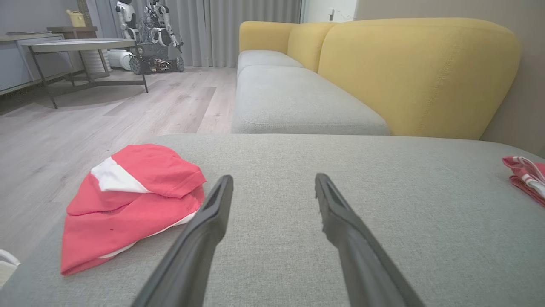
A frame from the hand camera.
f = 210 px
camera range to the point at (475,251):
25 centimetres
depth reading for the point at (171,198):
26 centimetres
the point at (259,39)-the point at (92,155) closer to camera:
the point at (92,155)
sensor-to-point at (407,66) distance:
71 centimetres
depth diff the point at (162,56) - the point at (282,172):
250 centimetres
